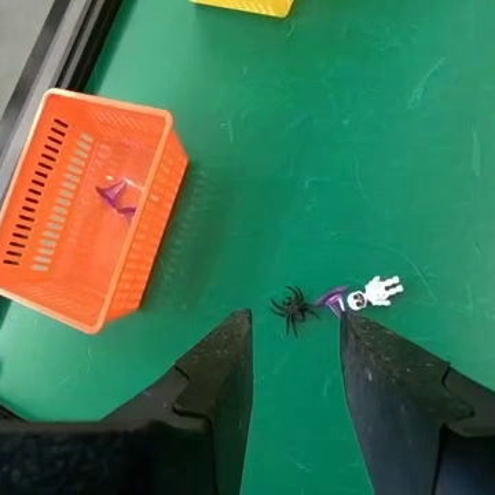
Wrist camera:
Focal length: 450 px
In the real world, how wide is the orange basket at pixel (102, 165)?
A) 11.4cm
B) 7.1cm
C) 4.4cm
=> A)
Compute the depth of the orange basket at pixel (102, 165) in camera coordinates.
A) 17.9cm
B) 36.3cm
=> B)
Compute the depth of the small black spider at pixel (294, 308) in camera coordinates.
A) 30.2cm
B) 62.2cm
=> A)
